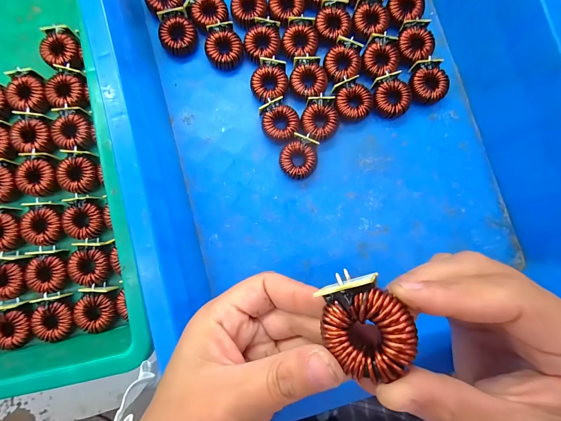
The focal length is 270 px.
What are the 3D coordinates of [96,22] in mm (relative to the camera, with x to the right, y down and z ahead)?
(-127, -130, 184)

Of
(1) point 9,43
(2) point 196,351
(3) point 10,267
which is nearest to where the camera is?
(2) point 196,351

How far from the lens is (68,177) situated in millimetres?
250

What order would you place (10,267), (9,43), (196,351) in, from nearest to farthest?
(196,351) < (10,267) < (9,43)

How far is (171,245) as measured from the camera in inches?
7.62

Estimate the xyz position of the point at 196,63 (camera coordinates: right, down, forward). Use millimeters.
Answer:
(-87, -153, 277)

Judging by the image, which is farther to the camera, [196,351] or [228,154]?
[228,154]

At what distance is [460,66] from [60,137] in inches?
15.73

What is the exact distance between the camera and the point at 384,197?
0.27m

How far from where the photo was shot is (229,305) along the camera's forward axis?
0.14 meters

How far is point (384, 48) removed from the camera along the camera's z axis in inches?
10.34

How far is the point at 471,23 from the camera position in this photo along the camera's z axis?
0.25m

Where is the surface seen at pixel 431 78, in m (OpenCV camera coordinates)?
(0.148, -0.130, 0.262)

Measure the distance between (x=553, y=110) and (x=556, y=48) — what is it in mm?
42

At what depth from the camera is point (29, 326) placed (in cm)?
23.9

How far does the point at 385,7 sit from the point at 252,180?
8.63 inches

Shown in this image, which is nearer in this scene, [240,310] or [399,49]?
[240,310]

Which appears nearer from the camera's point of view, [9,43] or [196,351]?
[196,351]

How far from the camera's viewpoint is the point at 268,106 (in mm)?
257

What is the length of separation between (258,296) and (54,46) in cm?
31.9

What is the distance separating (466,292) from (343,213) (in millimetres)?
167

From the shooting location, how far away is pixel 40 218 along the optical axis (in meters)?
0.25

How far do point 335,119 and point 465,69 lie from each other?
0.14 metres
